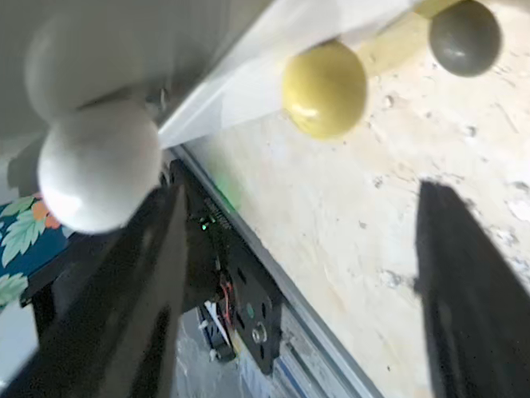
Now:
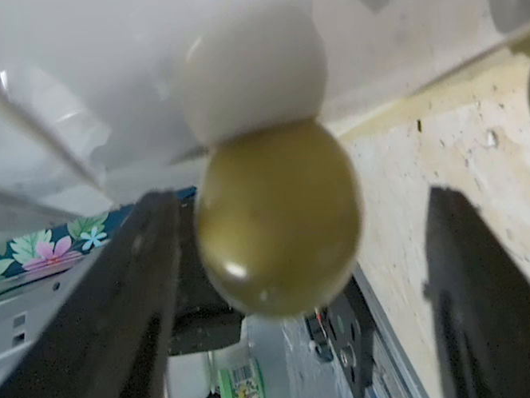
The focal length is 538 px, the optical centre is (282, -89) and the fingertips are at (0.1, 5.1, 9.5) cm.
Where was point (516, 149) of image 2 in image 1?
[405, 103]
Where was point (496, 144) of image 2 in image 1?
[392, 104]
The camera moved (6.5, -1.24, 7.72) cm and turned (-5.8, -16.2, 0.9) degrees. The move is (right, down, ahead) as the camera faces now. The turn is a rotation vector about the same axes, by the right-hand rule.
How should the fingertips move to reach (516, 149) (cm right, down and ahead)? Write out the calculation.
In image 1: (405, 103)
Lens distortion: small
Corrected for the turn = (405, 103) rotated by (5.8, 16.2, -0.9) degrees = (577, 58)
Disparity in y = 58 - 149 = -91 px
Pixels from centre = 58 - (-89) = 147 px
Depth = (focal length * move down - pixels from centre * move ahead) / disparity = (538 * (-1.24) - 147 * 7.72) / (-91) = (-667.12 - 1134.84) / (-91) = -1801.96 / (-91) = 19.8 cm
Right of the camera: about 8.6 cm
Down from the camera: about 8.2 cm
Offset = (right, down, depth) - fingertips = (8.6, 8.2, 19.8) - (0.1, 5.1, 9.5) = (8.5, 3.1, 10.3) cm
If I closed now, would that point be between the fingertips? no
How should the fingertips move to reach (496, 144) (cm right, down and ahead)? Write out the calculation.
In image 1: (392, 104)
Lens distortion: small
Corrected for the turn = (392, 104) rotated by (5.8, 16.2, -0.9) degrees = (561, 58)
Disparity in y = 58 - 144 = -86 px
Pixels from centre = 58 - (-89) = 147 px
Depth = (focal length * move down - pixels from centre * move ahead) / disparity = (538 * (-1.24) - 147 * 7.72) / (-86) = (-667.12 - 1134.84) / (-86) = -1801.96 / (-86) = 21.0 cm
Right of the camera: about 8.3 cm
Down from the camera: about 8.4 cm
Offset = (right, down, depth) - fingertips = (8.3, 8.4, 21.0) - (0.1, 5.1, 9.5) = (8.2, 3.3, 11.5) cm
If I closed now, would that point be between the fingertips? no
